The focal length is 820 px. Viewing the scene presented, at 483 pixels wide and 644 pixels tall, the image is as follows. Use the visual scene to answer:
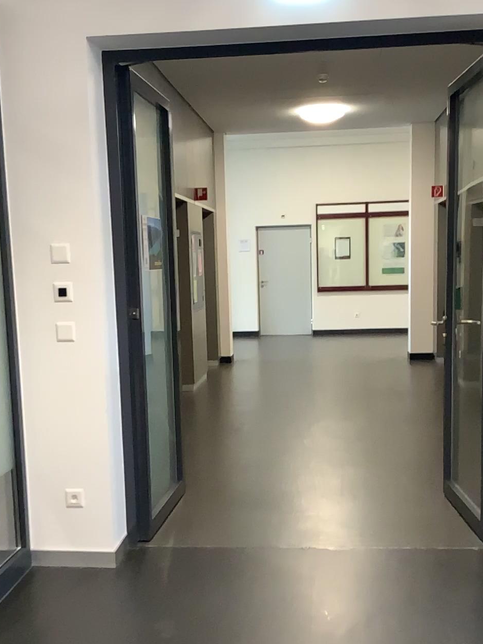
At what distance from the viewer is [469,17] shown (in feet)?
11.6

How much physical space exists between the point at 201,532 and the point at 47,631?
124cm

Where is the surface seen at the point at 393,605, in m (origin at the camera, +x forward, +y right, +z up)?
(3.36, 0.63, -1.18)

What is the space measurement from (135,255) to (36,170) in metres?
0.60

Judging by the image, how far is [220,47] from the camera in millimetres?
3804

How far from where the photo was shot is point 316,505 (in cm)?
468

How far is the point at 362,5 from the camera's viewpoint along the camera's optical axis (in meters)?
3.58

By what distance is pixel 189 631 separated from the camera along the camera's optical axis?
3173mm

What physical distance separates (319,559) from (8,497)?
154 cm

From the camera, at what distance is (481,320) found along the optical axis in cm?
412

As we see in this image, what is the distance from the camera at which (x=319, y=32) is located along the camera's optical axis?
3.63 m

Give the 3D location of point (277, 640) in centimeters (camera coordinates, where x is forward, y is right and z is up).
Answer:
(308, 14, -122)

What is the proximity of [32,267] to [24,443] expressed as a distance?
0.84 meters

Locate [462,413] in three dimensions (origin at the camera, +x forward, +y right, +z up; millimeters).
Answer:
(4490, 1217, -503)

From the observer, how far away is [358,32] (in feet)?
11.9

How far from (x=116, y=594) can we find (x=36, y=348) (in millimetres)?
1195

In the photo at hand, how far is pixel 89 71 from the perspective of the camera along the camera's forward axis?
372 centimetres
